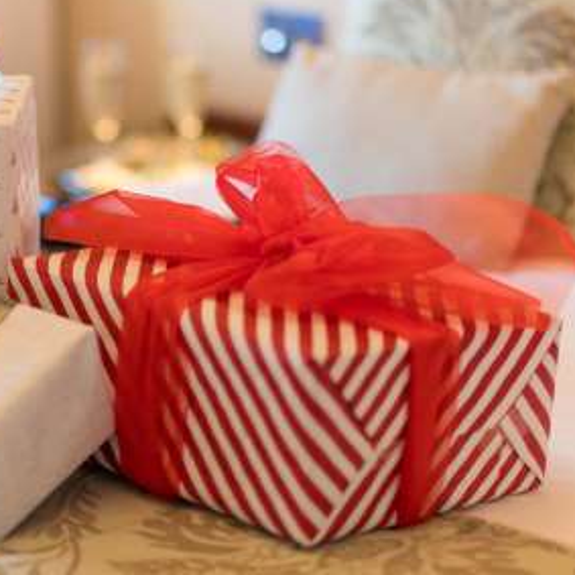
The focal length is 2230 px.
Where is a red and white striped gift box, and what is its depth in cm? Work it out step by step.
Position in the image: (317, 403)
Endpoints: (9, 289), (545, 460)
Span in the image = √((545 − 9)² + (460 − 289)²) = 563 px
Real span ≈ 33.4 cm
Depth = focal length × real span / span in the image = 2230 × 33.4 / 563 = 132.3 cm
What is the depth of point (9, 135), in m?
1.419
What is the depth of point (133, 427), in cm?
137.6
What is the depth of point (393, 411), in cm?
131.3
